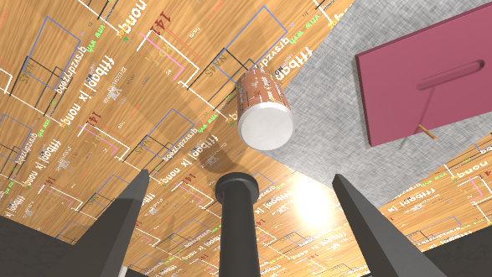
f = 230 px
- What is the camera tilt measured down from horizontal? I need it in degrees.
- 55 degrees.
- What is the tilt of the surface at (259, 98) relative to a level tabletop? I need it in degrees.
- 90 degrees.
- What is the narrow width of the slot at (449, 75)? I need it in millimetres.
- 20 mm.
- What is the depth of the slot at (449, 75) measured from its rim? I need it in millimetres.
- 5 mm.
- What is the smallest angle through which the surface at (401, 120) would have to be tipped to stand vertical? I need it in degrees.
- 90 degrees.
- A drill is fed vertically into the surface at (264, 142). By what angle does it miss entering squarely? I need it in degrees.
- 0 degrees.
